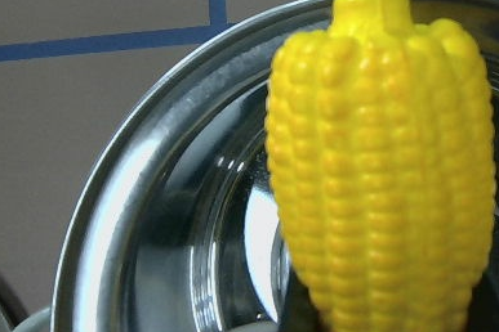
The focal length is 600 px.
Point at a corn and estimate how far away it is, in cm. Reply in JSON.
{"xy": [379, 111], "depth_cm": 12.5}
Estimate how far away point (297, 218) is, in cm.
13.7
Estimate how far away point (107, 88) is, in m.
0.354
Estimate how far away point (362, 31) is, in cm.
13.2
